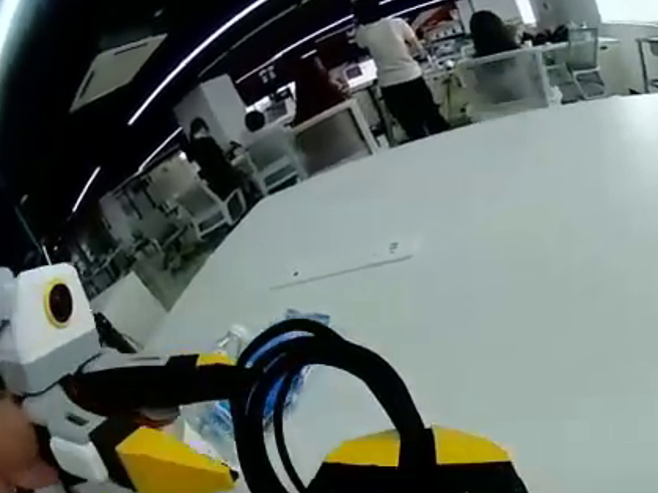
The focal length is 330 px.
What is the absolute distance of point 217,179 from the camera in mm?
3499

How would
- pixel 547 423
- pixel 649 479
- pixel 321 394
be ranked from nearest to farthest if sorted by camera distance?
pixel 649 479 → pixel 547 423 → pixel 321 394

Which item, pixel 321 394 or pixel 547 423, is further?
pixel 321 394

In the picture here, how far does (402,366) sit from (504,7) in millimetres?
6094

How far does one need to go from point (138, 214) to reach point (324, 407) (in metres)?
5.773

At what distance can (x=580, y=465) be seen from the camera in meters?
0.149

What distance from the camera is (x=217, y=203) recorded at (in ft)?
10.399

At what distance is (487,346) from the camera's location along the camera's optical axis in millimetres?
289

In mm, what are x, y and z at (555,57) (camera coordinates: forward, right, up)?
(2122, 1882, 1824)

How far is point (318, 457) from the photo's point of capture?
28.6cm

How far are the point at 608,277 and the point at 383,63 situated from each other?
104.53 inches

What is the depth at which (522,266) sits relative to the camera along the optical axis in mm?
348

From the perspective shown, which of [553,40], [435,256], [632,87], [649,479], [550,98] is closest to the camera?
[649,479]

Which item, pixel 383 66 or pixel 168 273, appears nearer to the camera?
pixel 383 66

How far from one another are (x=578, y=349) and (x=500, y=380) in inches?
3.21

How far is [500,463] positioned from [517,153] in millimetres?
692

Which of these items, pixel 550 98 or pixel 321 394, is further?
pixel 550 98

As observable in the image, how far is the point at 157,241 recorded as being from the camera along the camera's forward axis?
15.398 ft

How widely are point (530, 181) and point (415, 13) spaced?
638.0 centimetres

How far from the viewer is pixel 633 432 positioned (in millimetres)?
137

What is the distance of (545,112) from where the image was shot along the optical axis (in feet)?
2.427

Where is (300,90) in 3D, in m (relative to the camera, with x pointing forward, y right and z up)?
(1.836, -0.212, 0.932)

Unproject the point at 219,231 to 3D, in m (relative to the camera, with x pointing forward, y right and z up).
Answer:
(3.413, -1.186, 0.175)
